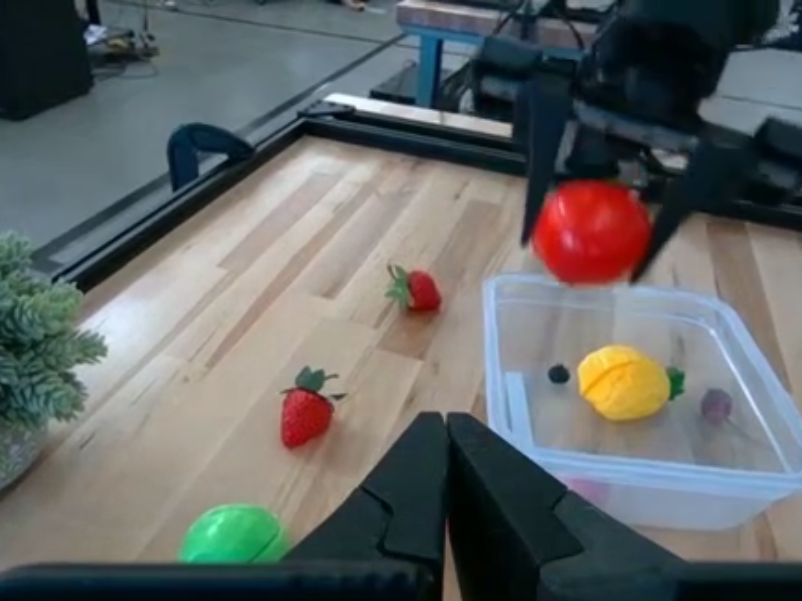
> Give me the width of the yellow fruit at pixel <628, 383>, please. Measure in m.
0.061 metres
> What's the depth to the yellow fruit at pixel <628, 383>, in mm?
381 millimetres
